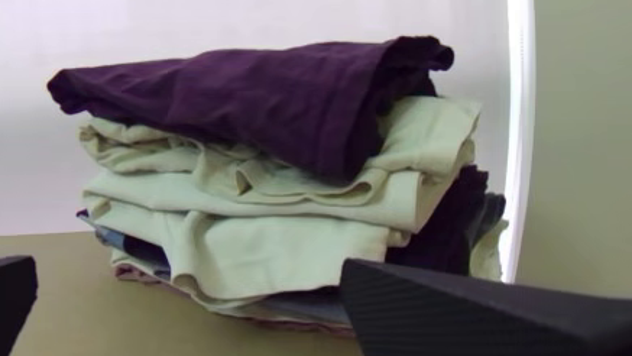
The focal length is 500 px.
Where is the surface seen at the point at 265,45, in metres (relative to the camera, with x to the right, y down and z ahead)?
(-0.062, -0.170, 0.623)

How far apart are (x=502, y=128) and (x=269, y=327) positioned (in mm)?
564

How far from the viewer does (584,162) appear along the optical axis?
2.164 feet

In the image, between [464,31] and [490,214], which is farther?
[464,31]

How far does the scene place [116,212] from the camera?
0.393 metres

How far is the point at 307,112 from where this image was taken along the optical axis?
0.275 meters

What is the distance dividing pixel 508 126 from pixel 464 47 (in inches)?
6.08

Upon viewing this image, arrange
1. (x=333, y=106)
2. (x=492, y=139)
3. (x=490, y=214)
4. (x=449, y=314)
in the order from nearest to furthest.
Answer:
(x=449, y=314)
(x=333, y=106)
(x=490, y=214)
(x=492, y=139)

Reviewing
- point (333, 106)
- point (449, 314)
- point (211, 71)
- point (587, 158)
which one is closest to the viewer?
point (449, 314)

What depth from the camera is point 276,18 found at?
0.617 meters

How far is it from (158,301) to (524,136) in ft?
2.032

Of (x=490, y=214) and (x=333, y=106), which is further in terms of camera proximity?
(x=490, y=214)

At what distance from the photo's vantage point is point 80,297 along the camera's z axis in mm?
381

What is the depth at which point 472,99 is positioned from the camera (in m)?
0.735

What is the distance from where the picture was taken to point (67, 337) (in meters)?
0.321

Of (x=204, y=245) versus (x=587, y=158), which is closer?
(x=204, y=245)

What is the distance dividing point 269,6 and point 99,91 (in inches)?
12.59

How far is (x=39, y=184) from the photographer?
1.926ft

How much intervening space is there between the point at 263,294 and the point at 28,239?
0.347 m

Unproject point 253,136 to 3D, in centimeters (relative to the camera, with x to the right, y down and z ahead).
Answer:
(-3.6, -2.4, 28.7)

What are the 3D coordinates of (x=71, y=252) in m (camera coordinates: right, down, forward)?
(-0.248, 0.081, 0.466)

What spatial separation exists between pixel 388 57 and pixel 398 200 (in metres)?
0.086

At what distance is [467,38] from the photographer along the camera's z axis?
0.705 metres
